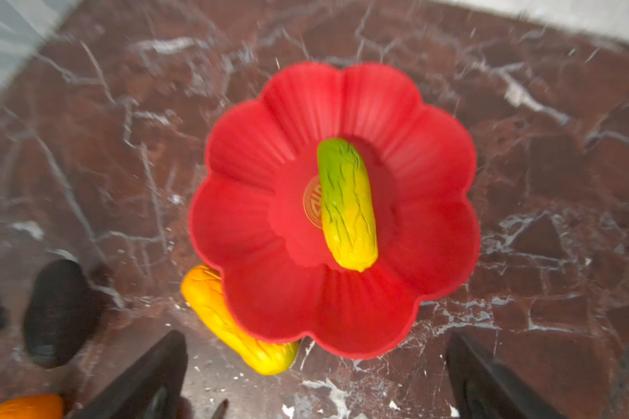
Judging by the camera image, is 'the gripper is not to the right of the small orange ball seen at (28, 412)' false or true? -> false
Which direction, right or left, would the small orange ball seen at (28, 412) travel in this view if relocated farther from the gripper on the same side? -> left
